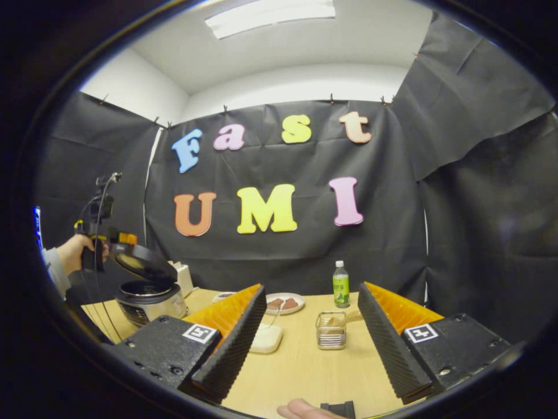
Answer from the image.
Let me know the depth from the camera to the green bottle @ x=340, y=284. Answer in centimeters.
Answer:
62.8 centimeters
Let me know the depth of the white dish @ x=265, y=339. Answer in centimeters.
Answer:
39.6 centimeters
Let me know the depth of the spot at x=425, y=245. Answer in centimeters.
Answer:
79.0 centimeters
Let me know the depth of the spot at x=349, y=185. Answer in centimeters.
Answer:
101.5 centimeters
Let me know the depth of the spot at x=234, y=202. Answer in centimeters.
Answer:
112.8 centimeters
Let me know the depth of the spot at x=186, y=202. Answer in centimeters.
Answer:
114.9 centimeters
